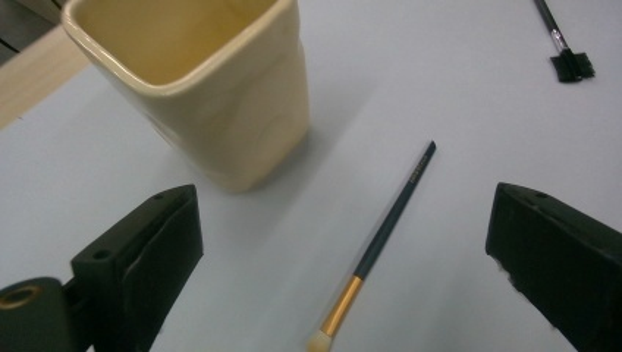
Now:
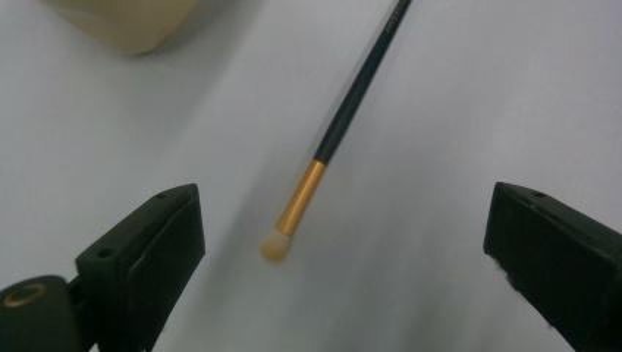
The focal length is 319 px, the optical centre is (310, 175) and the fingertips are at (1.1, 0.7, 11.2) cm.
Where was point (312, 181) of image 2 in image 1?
[352, 292]
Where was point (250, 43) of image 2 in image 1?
[311, 187]
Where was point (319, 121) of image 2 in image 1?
[358, 245]
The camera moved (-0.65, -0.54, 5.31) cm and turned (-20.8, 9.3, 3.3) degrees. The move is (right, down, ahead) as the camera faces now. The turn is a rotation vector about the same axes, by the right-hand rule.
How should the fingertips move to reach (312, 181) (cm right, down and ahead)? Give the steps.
Same point in image 1: (352, 292)
Lens distortion: small
With the camera's turn undone = (352, 292) rotated by (20.8, -9.3, -3.3) degrees = (301, 170)
Disparity in x = 301 - 312 = -11 px
Pixels from centre = 301 - 310 = -9 px
Depth = (focal length · move right - pixels from centre · move ahead) / disparity = (319 · (-0.65) - (-9) · 5.31) / (-11) = (-207.35 - (-47.79)) / (-11) = -159.56 / (-11) = 14.5 cm
Right of the camera = (x - centre x) · depth / focal length = (312 - 310) · 14.5 / 319 = 0.1 cm
Down from the camera = (y - centre y) · depth / focal length = (181 - 175) · 14.5 / 319 = 0.3 cm
Offset = (right, down, depth) - fingertips = (0.1, 0.3, 14.5) - (1.1, 0.7, 11.2) = (-1.0, -0.4, 3.3) cm
Is that point where the fingertips would close? no
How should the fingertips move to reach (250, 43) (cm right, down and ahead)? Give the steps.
Same point in image 1: (311, 187)
Lens distortion: small
With the camera's turn undone = (311, 187) rotated by (20.8, -9.3, -3.3) degrees = (254, 68)
Disparity in y = 68 - 43 = 25 px
Pixels from centre = 68 - 175 = -107 px
Depth = (focal length · move down - pixels from centre · move ahead) / disparity = (319 · (-0.54) - (-107) · 5.31) / 25 = (-172.26 - (-568.17)) / 25 = 395.91 / 25 = 15.8 cm
Right of the camera = (x - centre x) · depth / focal length = (250 - 310) · 15.8 / 319 = -3.0 cm
Down from the camera = (y - centre y) · depth / focal length = (43 - 175) · 15.8 / 319 = -6.5 cm
Offset = (right, down, depth) - fingertips = (-3.0, -6.5, 15.8) - (1.1, 0.7, 11.2) = (-4.1, -7.2, 4.6) cm
Is that point where the fingertips would close? no
